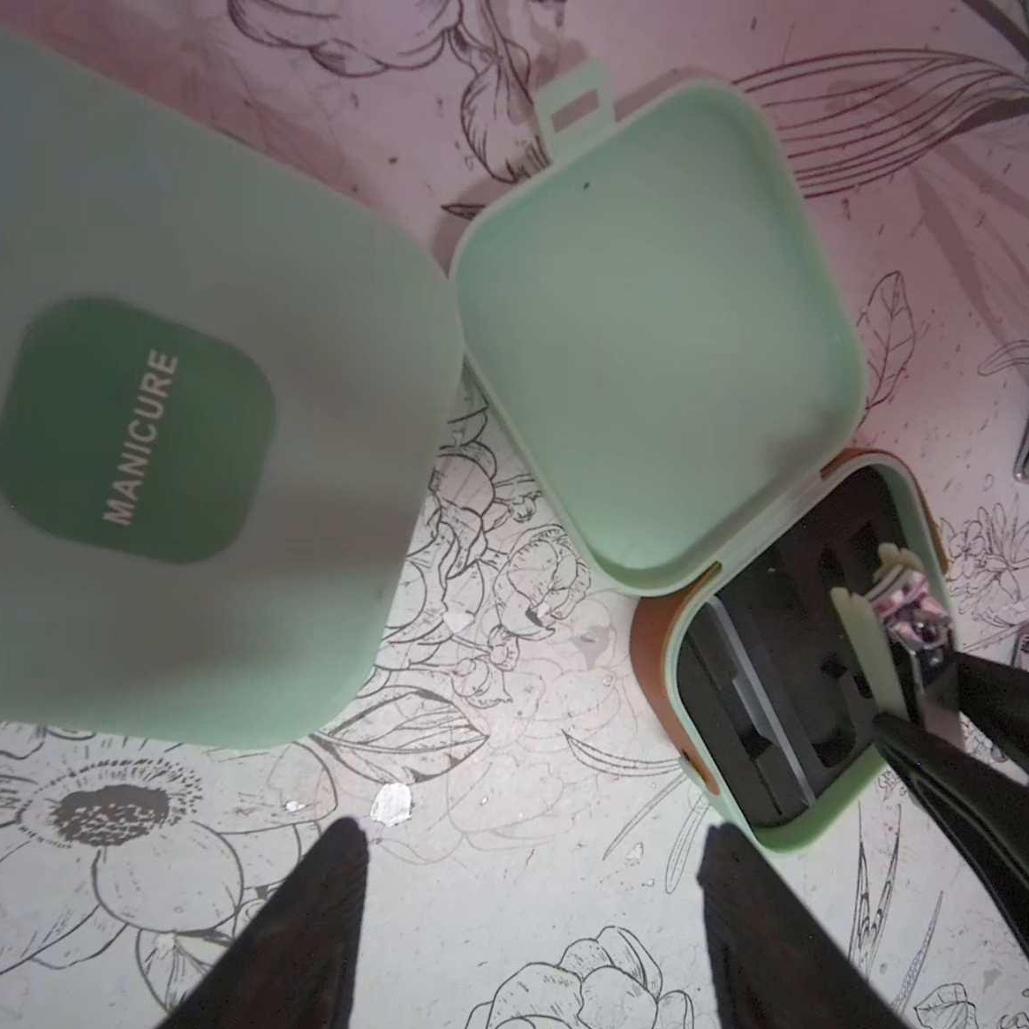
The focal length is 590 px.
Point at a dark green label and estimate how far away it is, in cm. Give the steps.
Location: (135, 428)
Endpoints: (102, 546), (165, 321)
Size in pixels = sqrt((165 - 102)^2 + (546 - 321)^2) = 234 px
Actual size: about 4.0 cm
Depth = focal length * actual size / size in pixels = 590 * 4.0 / 234 = 10.1 cm
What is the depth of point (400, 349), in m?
0.121
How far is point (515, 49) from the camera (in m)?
0.144
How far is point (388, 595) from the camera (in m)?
0.129
